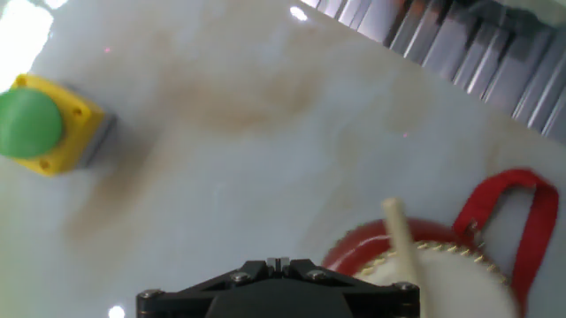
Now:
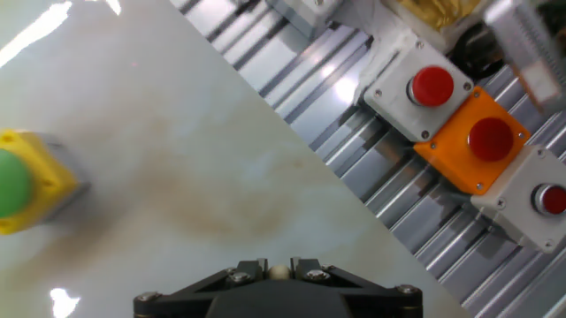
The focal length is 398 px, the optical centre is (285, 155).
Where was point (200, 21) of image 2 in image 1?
out of view
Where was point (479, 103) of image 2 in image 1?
out of view
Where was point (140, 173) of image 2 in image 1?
[158, 91]
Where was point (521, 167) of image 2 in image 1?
out of view
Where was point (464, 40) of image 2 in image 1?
out of view
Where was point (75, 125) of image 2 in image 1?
[79, 64]
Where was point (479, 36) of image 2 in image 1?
out of view
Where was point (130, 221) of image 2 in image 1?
[165, 140]
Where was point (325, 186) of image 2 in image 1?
[343, 46]
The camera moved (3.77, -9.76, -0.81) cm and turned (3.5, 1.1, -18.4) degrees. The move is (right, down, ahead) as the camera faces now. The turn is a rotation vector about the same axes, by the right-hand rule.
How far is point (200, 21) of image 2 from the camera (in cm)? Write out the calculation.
Same point in image 1: out of view, so can't triangulate
Depth ≈ 41.9 cm
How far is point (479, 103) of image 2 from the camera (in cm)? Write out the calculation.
Same point in image 1: out of view, so can't triangulate
Depth ≈ 36.9 cm
